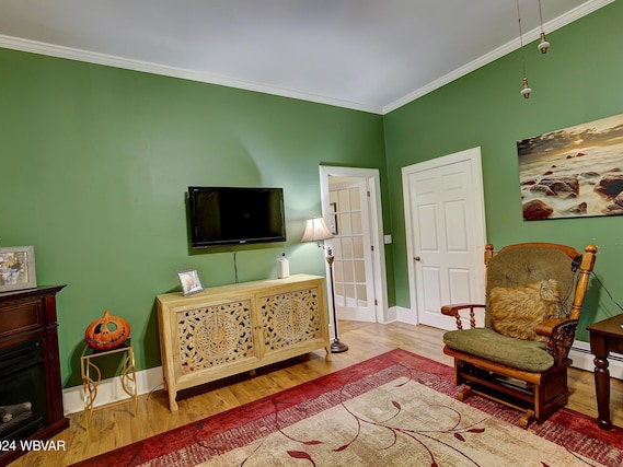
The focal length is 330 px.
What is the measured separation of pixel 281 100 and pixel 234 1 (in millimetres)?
1484

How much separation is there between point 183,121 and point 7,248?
5.50 feet

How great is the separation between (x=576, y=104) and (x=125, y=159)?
12.5 ft

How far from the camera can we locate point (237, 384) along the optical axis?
294 centimetres

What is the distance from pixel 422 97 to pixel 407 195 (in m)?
1.18

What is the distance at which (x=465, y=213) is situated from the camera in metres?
3.54

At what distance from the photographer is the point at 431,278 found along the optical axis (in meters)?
3.99

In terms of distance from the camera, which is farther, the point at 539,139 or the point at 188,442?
the point at 539,139

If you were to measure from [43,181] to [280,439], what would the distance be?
2605mm

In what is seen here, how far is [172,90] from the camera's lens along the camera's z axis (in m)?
3.18

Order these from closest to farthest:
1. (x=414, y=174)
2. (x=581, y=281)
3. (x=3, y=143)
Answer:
(x=581, y=281) < (x=3, y=143) < (x=414, y=174)

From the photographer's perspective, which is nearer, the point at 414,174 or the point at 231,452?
the point at 231,452

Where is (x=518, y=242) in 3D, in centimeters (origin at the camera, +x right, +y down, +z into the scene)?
(199, 8, 310)

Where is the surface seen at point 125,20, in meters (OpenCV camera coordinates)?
(-1.33, -1.53, 2.45)

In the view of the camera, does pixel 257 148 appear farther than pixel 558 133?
Yes

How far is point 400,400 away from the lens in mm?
2394

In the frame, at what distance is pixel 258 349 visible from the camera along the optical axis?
9.66 ft

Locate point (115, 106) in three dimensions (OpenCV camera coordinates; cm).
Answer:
(-167, -109, 294)

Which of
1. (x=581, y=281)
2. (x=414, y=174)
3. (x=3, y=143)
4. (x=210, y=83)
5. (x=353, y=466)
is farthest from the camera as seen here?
(x=414, y=174)

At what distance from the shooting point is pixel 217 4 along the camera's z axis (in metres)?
2.31

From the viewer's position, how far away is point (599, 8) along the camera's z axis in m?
2.44

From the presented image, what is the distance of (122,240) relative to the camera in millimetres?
2936

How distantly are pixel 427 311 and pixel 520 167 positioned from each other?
197 centimetres
